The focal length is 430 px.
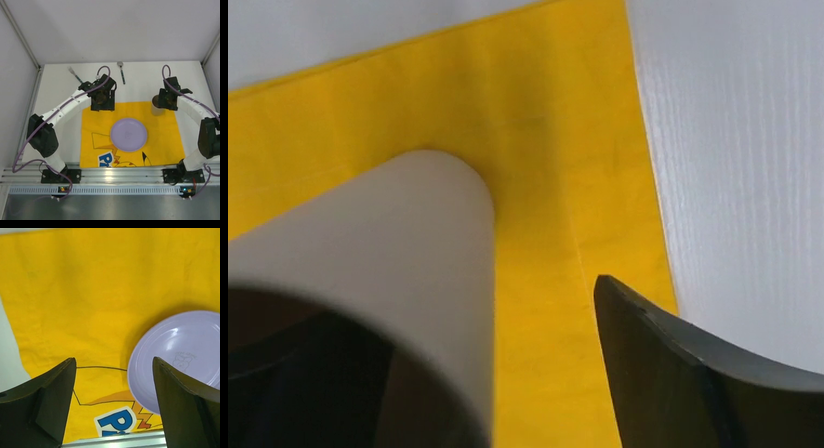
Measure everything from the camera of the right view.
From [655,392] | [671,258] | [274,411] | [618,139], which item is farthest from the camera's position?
[671,258]

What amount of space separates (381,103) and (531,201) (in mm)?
82

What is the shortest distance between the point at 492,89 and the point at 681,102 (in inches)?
3.30

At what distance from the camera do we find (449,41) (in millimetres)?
180

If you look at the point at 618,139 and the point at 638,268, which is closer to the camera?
the point at 618,139

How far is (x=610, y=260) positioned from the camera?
0.699 ft

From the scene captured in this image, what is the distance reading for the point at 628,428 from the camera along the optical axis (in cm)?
11.4

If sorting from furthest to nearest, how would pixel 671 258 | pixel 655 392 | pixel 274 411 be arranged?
pixel 671 258, pixel 655 392, pixel 274 411

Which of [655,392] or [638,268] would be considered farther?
[638,268]

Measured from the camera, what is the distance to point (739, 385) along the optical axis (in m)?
0.06

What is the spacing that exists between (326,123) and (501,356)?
148mm

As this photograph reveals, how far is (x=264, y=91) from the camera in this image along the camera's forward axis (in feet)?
0.61

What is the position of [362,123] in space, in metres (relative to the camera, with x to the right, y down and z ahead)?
(-0.075, -0.046, 0.191)

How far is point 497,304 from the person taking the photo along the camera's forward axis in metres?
0.22

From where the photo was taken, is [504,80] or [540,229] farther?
[540,229]

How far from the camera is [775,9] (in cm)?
17.9

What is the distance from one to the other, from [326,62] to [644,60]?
13.9cm

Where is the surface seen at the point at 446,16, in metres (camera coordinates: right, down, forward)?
(-0.034, -0.088, 0.178)

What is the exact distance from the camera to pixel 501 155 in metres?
0.20

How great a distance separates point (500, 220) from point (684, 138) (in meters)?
0.09

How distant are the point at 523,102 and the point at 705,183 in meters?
0.09

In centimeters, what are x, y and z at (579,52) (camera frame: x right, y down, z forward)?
(2.3, -7.3, 18.2)

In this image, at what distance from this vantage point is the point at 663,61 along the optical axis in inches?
7.27
